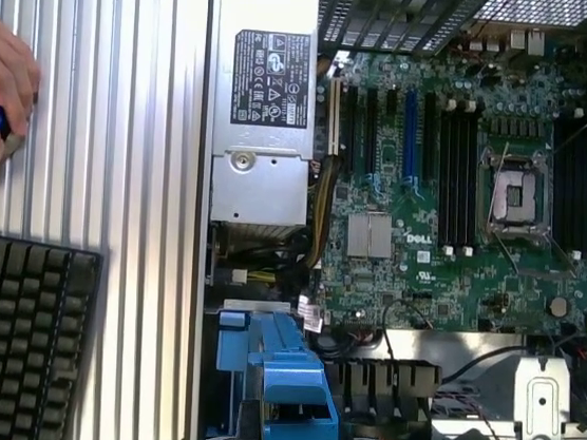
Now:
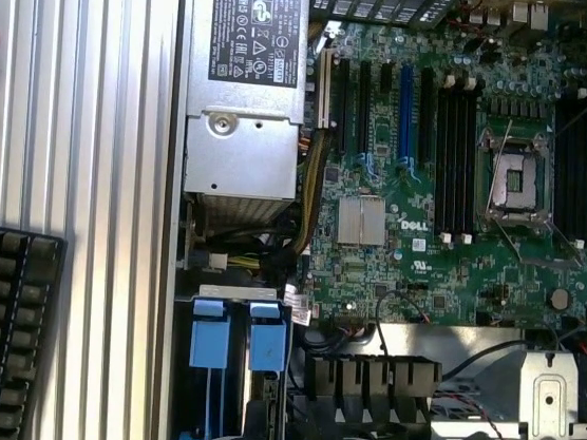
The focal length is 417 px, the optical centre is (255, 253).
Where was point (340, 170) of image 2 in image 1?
[349, 189]
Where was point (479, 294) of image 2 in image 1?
[481, 303]
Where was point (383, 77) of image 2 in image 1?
[389, 102]
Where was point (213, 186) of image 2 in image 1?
[235, 215]
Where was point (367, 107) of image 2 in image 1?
[374, 131]
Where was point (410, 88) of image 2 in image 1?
[414, 111]
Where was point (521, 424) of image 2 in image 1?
[515, 423]
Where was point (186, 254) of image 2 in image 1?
[212, 272]
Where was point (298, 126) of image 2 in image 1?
[308, 161]
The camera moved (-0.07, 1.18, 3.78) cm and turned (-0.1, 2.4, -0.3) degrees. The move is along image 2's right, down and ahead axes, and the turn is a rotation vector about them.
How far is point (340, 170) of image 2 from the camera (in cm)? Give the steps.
Same point in image 1: (349, 189)
Lens distortion: small
Corrected for the turn = (349, 189) rotated by (0.1, -2.4, 0.3) degrees = (331, 189)
Disparity in y = 189 - 170 = 19 px
Pixels from centre = 189 - 253 = -64 px
Depth = (focal length * move down - pixels from centre * move ahead) / disparity = (417 * 1.18 - (-64) * 3.78) / 19 = (492.06 - (-241.92)) / 19 = 733.98 / 19 = 38.6 cm
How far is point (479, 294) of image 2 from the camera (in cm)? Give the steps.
Same point in image 1: (481, 303)
Lens distortion: small
Corrected for the turn = (481, 303) rotated by (0.1, -2.4, 0.3) degrees = (459, 302)
Disparity in x = 459 - 479 = -20 px
Pixels from centre = 459 - 255 = 204 px
Depth = (focal length * move right - pixels from centre * move ahead) / disparity = (417 * (-0.07) - 204 * 3.78) / (-20) = (-29.19 - 771.12) / (-20) = -800.31 / (-20) = 40.0 cm
